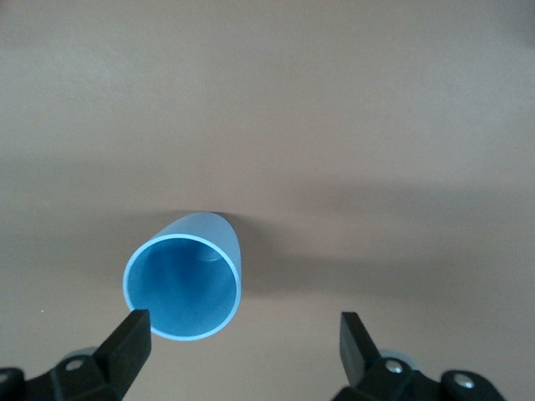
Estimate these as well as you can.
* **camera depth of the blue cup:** 0.294 metres
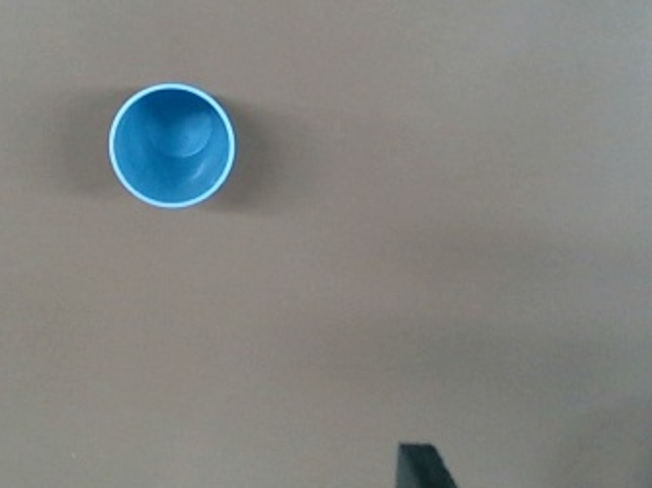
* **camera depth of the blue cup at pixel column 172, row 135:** 0.579 metres
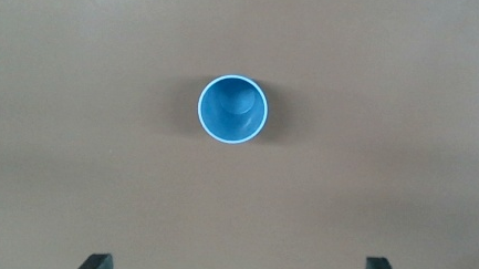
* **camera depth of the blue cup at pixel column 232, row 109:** 0.594 metres
